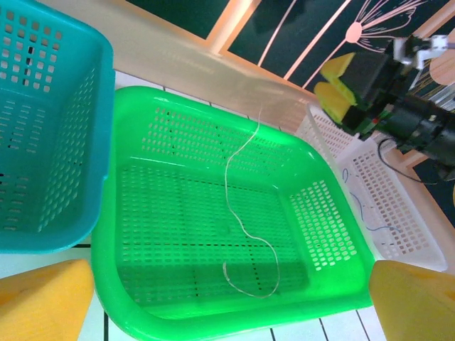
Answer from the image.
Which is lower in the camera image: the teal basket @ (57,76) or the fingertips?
The fingertips are lower in the camera image.
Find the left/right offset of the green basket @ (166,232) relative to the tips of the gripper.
Maybe 0.075 m left.
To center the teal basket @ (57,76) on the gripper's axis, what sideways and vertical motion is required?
Go 0.202 m left and 0.027 m up.
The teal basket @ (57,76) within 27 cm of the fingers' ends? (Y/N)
N
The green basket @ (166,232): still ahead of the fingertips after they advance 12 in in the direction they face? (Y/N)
N
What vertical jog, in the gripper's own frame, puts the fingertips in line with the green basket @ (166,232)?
The gripper should go 0.146 m down.
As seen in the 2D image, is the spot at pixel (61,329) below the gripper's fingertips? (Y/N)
Y.
